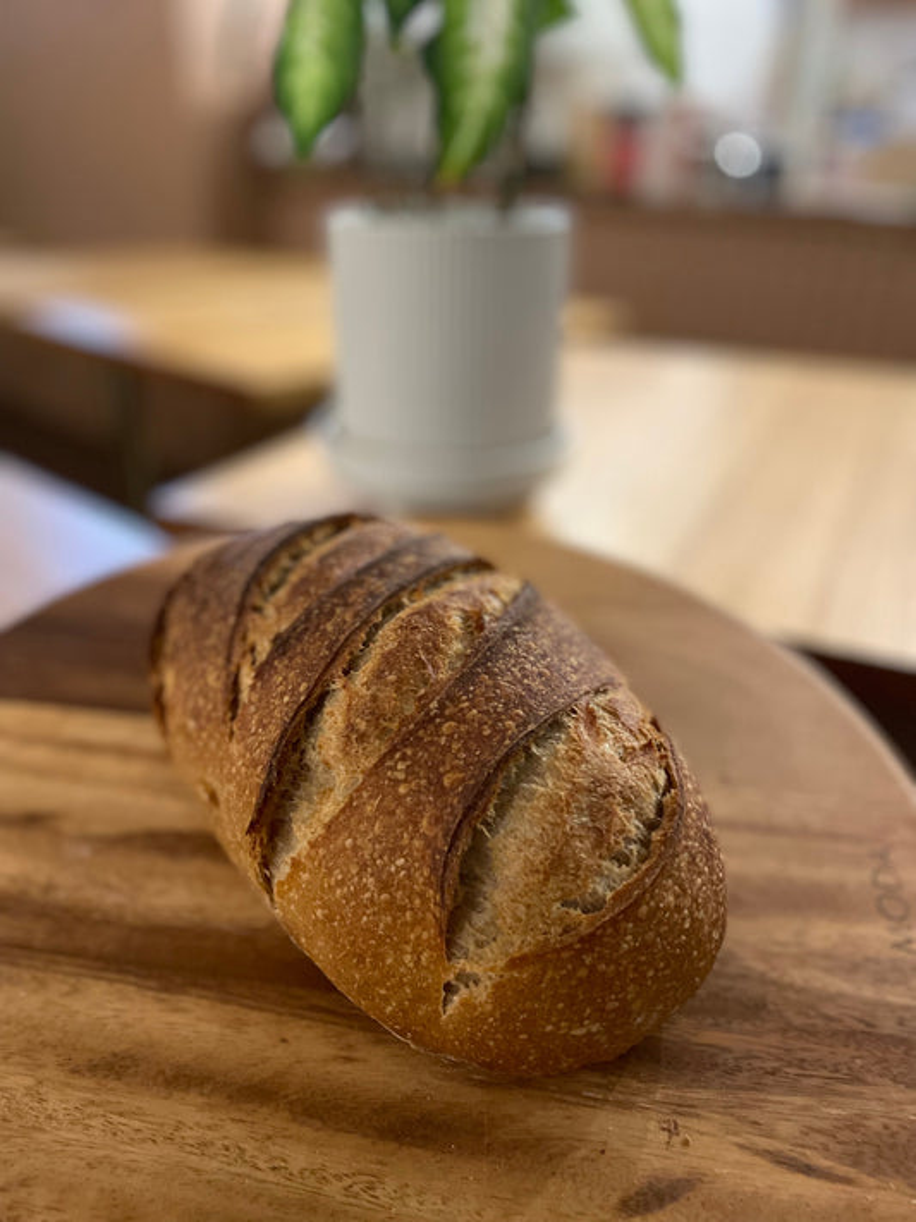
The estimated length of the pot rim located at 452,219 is 13.0 cm.
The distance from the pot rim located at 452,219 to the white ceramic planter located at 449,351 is 7.6 cm.
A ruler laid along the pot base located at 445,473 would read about 11.4 cm.
